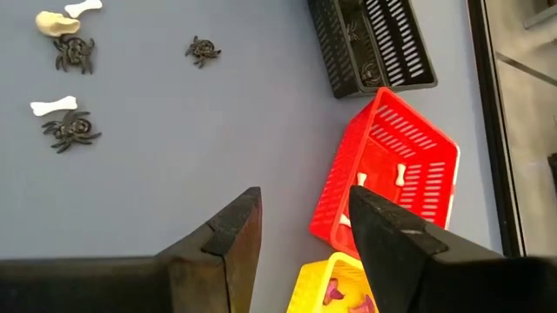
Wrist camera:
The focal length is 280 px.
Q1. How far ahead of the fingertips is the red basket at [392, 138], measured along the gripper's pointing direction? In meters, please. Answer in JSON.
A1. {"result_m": 0.195}

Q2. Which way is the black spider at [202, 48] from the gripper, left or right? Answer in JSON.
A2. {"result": "left"}

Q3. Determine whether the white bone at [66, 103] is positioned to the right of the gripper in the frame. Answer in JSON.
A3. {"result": false}

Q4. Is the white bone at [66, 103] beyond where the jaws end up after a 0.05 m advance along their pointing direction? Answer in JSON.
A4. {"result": true}

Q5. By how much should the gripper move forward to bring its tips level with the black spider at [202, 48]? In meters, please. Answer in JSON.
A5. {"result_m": 0.173}

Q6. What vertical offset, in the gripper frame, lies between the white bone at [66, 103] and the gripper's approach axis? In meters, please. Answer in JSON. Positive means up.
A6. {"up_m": 0.020}

